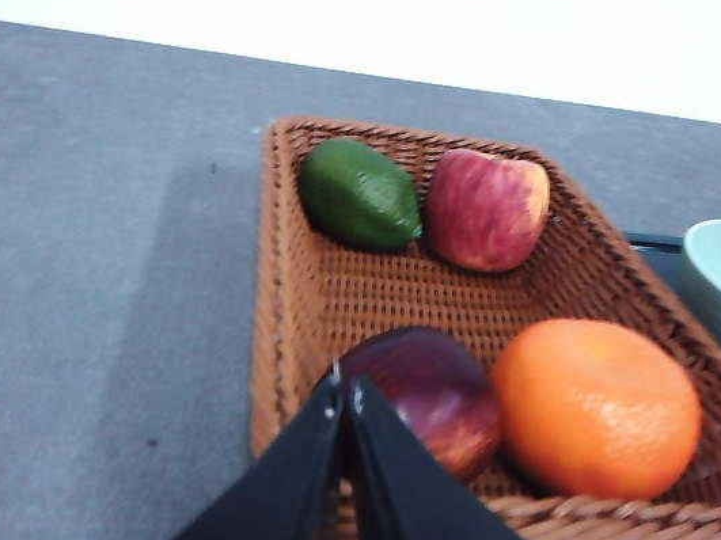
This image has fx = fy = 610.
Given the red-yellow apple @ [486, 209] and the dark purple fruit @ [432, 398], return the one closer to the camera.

the dark purple fruit

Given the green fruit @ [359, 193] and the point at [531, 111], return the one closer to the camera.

the green fruit @ [359, 193]

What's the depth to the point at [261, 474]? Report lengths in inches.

3.5 in

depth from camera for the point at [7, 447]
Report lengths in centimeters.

23.7 cm

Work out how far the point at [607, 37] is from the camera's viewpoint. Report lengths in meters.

0.720 m

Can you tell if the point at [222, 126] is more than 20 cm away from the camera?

yes

